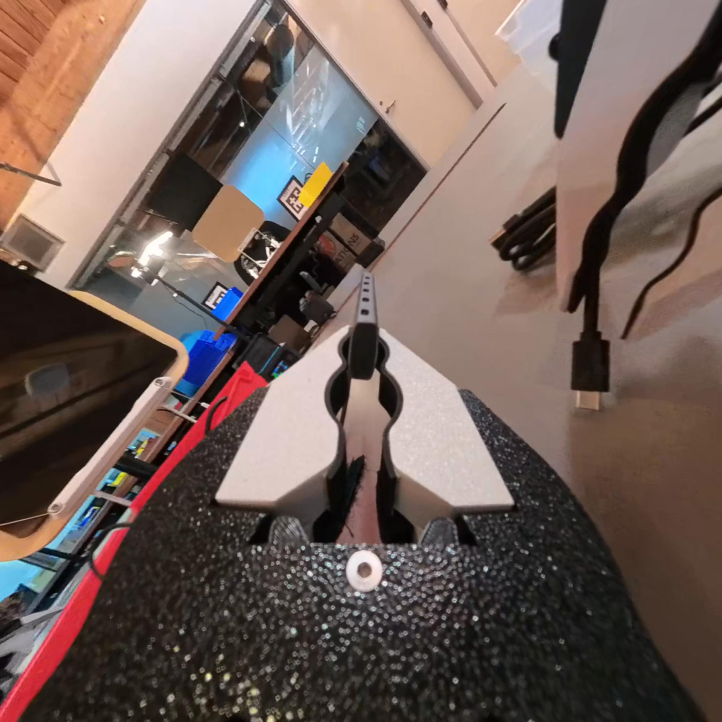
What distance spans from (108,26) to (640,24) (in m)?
4.544

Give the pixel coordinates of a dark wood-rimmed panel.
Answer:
[58,390]

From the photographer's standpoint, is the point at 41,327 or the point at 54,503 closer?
the point at 54,503

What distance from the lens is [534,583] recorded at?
0.049 meters

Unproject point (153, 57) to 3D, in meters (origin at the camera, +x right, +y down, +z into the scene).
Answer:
(-1.978, -2.896, 2.889)

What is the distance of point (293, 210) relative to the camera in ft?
8.433

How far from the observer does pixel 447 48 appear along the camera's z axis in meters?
3.389

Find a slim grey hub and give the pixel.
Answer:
(366, 301)

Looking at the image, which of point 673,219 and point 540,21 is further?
point 540,21

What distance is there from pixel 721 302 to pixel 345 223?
424.4cm

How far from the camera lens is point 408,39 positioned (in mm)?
3351

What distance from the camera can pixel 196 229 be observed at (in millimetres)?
1530

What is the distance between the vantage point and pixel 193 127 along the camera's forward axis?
3.207 metres

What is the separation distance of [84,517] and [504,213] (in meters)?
4.742

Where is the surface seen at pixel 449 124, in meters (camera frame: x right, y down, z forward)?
(1.090, -2.913, 3.727)

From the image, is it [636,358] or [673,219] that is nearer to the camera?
[636,358]

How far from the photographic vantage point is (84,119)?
2906 millimetres

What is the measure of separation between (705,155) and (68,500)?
0.657 metres

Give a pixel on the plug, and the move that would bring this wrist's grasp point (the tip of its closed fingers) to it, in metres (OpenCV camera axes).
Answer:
(590,371), offset (0.090, 0.019, -0.032)

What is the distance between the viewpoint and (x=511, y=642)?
0.043 m
